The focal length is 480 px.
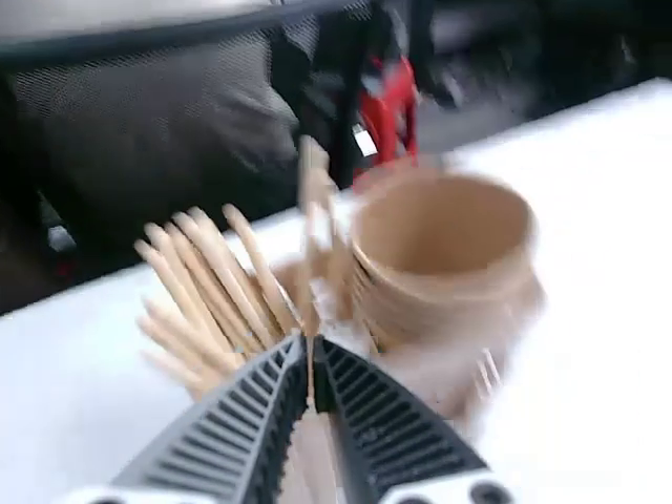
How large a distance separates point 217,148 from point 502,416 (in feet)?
1.422

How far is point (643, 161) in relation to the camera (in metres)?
0.475

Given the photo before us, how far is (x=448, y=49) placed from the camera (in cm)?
190.5

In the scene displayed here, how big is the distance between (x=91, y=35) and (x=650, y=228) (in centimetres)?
53.1

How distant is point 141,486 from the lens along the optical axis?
0.250 ft

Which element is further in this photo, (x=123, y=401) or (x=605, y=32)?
(x=605, y=32)

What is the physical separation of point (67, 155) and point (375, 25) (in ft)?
1.235

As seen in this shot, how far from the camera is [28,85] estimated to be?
0.464 m

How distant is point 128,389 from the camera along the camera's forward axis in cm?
33.9

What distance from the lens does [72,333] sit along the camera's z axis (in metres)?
0.379

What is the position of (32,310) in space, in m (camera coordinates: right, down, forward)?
(-0.245, 0.054, 0.401)

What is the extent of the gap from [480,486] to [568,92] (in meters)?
1.796

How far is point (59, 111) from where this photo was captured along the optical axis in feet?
1.612

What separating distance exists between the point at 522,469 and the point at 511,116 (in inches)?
59.92

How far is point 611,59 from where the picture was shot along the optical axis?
1472mm

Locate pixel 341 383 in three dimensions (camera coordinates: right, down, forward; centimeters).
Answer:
(0.4, 3.1, 10.8)

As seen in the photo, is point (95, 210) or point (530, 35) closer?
point (95, 210)

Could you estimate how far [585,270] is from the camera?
15.17 inches

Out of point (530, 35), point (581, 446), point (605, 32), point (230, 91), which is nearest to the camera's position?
point (581, 446)

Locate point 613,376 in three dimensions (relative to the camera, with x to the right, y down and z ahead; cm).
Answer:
(19.2, 8.7, 31.9)

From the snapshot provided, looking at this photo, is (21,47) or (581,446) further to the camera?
(21,47)

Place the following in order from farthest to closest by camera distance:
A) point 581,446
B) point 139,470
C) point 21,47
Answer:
point 21,47
point 581,446
point 139,470

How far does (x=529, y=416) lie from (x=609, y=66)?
61.27 inches
